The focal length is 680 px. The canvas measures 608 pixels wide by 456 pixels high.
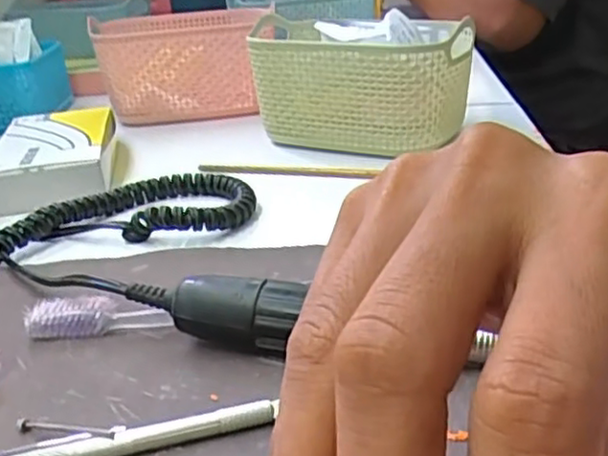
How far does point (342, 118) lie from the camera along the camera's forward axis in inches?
19.58

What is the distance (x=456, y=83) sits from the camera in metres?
0.487

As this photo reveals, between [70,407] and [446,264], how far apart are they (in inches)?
7.74

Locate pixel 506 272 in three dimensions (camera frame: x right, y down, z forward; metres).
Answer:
(0.036, 0.008, 0.121)

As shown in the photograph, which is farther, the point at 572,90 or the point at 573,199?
the point at 572,90

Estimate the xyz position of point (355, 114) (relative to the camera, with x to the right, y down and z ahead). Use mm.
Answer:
(37, -82, 491)

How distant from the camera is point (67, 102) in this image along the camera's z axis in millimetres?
728

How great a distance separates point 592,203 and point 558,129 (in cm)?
108.8

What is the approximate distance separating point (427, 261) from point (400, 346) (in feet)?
0.056

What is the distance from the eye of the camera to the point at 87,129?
52.4 centimetres

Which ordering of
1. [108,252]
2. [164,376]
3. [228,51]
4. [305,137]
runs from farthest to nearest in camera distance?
[228,51], [305,137], [108,252], [164,376]

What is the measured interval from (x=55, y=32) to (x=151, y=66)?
0.907 ft

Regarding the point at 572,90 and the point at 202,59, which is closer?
the point at 202,59

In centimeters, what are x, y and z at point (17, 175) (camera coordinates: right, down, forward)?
(-18.3, -3.3, 44.5)

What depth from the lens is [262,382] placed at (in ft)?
0.868

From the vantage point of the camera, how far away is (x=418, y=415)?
103 millimetres

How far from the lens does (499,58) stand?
3.344 ft

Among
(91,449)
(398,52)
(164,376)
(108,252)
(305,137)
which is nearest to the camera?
(91,449)

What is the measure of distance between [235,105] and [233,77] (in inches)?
1.04

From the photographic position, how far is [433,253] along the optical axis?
114 millimetres

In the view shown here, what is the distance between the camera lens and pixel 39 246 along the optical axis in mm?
405

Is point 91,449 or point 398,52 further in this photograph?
point 398,52

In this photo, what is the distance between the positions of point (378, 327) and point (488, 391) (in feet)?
0.063
